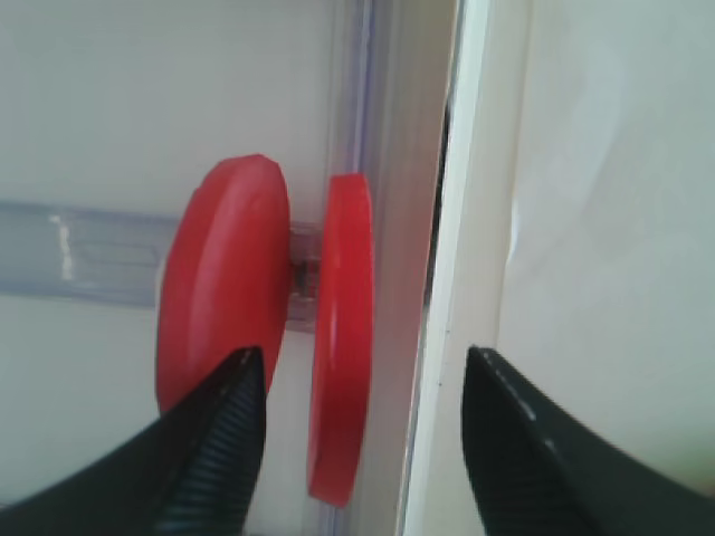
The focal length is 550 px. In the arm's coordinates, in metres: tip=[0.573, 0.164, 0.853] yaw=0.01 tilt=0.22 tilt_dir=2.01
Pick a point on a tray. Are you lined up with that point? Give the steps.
Tray: at (391, 279)
Spot straight below the gripper: (363, 370)
Error right in the picture ≈ 0.005 m
Error up in the picture ≈ 0.004 m
Picture right, in the arm's axes = (cos(yaw), sin(yaw)) = (cos(0.01), sin(0.01)) = (1.000, 0.010)
Picture up, in the arm's axes = (-sin(yaw), cos(yaw)) = (-0.010, 1.000)
Move = error right * picture right + error up * picture up = 0.005 * (1.000, 0.010) + 0.004 * (-0.010, 1.000) = (0.005, 0.004) m
Goal = tip + move = (0.573, 0.164) + (0.005, 0.004) = (0.578, 0.168) m
Length of the move = sqrt(0.005^2 + 0.004^2) = 0.006 m
Lined up (within 0.02 m)? 0.006 < 0.02, so yes
